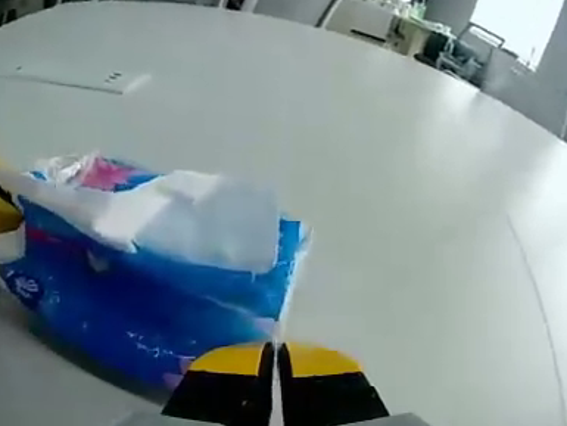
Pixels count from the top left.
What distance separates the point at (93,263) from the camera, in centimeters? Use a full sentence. Along the camera's viewing axis, the point at (93,263) is 10.7 cm out.
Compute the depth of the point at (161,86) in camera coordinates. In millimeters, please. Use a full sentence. The range from the camera to the point at (161,86) is 329 mm.
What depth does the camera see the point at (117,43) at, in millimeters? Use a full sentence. Seen from the camera, the point at (117,43) lies at a depth of 420 mm.
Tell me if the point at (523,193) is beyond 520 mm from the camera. no
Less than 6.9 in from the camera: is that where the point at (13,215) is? yes
